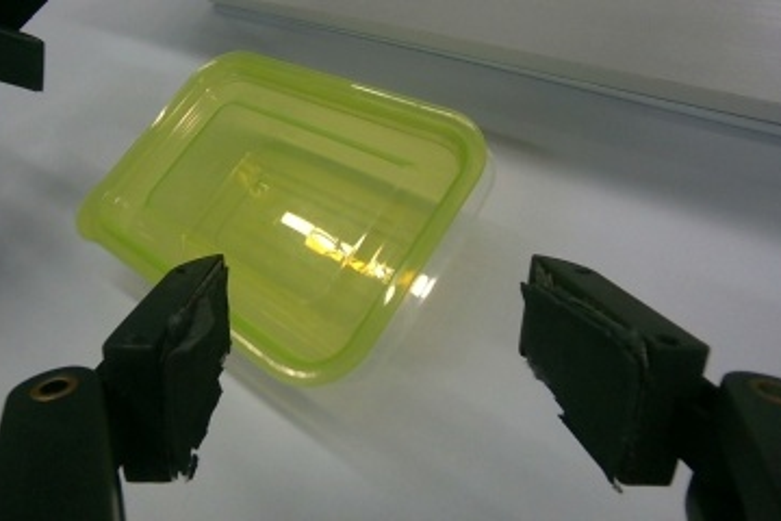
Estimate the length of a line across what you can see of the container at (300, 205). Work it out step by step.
Physical size ≈ 14.8 cm
Edges: (171, 100), (428, 290)
Size in pixels = √((428 - 171)² + (290 - 100)²) = 320 px
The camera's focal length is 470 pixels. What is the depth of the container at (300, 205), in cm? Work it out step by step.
Depth = focal length · physical size / size in pixels = 470 · 14.8 / 320 = 21.7 cm
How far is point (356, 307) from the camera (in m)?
0.201
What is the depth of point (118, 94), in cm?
32.8
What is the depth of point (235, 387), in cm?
20.5
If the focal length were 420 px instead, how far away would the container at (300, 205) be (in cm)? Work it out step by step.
Depth = focal length · physical size / size in pixels = 420 · 14.8 / 320 = 19.4 cm
